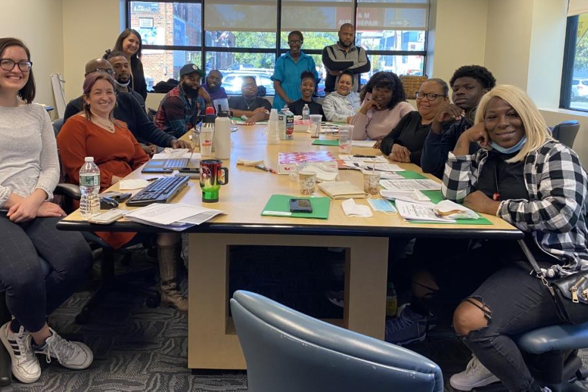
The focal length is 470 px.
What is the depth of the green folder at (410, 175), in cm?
234.0
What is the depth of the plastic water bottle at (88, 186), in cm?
162.6
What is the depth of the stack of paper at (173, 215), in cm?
156.7
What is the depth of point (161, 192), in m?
1.829
